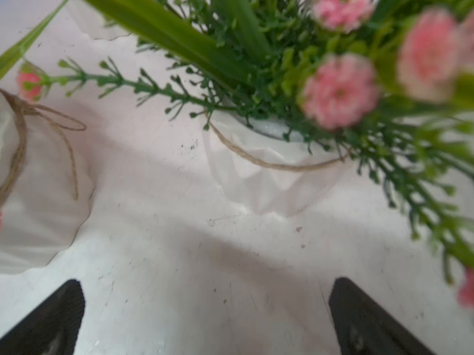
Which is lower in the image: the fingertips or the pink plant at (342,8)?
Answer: The fingertips.
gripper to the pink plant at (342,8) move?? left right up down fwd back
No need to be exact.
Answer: Right: 2cm, up: 9cm and back: 1cm.
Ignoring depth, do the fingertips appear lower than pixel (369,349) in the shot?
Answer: No.
